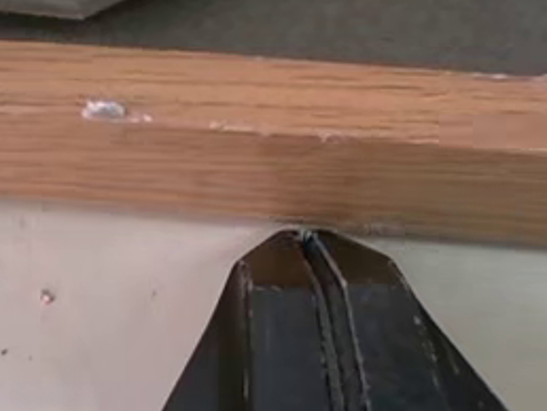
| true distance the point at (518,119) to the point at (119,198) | 0.05 m |
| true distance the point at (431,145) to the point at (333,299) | 0.02 m |
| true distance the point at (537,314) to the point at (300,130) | 0.04 m |
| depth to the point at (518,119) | 0.09 m |
